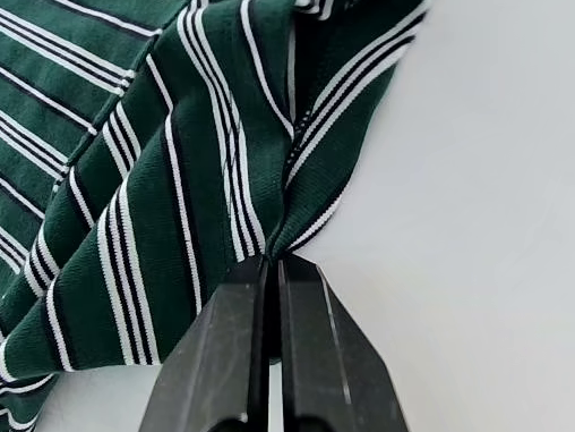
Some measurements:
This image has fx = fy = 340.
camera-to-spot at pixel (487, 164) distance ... 10 centimeters
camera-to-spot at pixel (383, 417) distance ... 5 centimeters
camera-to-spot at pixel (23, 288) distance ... 11 centimeters
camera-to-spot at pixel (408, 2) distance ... 11 centimeters
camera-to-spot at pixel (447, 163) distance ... 10 centimeters
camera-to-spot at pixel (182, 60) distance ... 11 centimeters
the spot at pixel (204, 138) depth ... 11 centimeters
